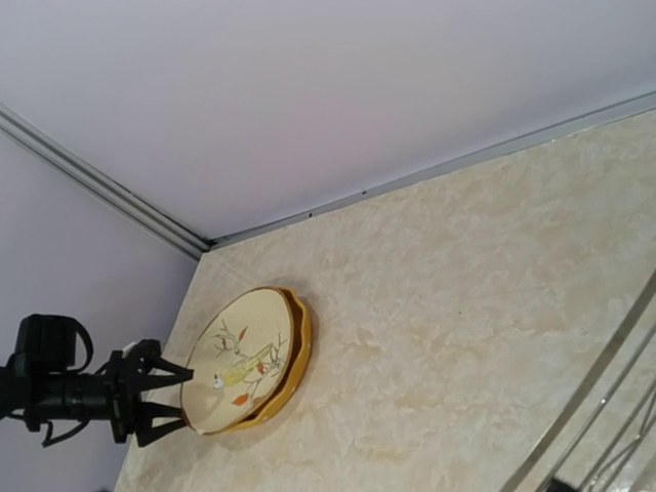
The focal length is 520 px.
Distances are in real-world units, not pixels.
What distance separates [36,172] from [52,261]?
15.3 centimetres

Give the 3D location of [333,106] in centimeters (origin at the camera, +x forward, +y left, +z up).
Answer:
(61.1, -1.3, 16.7)

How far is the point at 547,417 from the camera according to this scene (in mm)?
372

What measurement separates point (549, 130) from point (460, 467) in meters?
0.354

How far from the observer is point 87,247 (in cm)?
84.8

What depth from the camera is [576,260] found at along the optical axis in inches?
16.78

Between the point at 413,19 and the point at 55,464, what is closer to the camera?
the point at 413,19

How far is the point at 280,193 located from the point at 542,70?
429mm

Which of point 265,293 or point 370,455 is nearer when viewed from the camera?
point 370,455

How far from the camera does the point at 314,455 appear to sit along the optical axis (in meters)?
0.512

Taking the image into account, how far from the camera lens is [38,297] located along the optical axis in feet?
2.523

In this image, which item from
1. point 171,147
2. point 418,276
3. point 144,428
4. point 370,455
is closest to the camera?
point 370,455

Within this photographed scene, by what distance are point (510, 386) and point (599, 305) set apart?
0.097m

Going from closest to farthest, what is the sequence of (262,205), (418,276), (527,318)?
1. (527,318)
2. (418,276)
3. (262,205)

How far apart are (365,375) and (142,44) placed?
46.1cm

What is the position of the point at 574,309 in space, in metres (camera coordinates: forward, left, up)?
(0.404, -0.207, -0.052)

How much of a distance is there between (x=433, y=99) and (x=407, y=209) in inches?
5.22

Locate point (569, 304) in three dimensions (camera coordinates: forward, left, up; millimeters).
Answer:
(409, -205, -49)

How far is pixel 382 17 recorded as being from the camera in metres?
0.490

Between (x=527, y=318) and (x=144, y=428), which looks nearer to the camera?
(x=527, y=318)

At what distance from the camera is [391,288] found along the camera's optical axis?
56.8 cm

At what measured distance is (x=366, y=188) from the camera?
2.401 ft

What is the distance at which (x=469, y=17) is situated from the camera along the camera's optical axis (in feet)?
1.528
